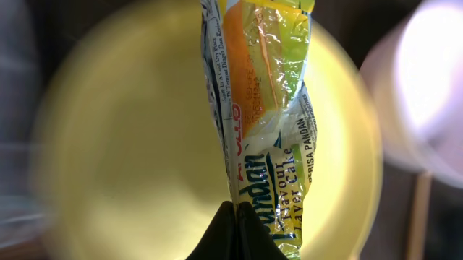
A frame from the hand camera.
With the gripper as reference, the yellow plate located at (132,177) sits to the left.
